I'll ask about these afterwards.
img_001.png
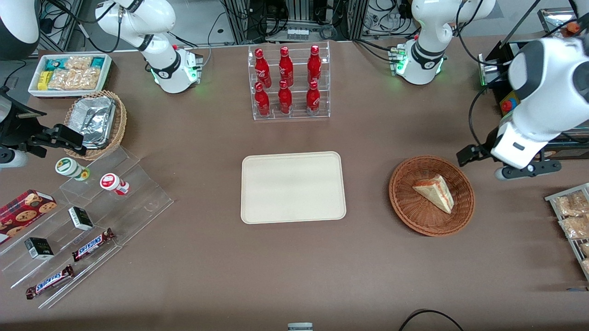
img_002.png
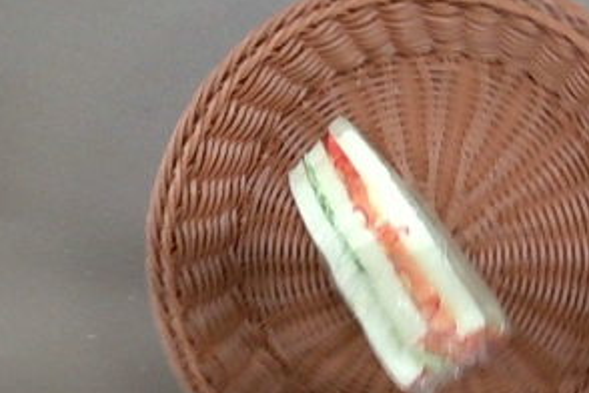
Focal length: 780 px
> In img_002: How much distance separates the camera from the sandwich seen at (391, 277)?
Somewhere near 34.8cm.
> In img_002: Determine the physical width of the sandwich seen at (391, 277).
I'd estimate 5.4cm.
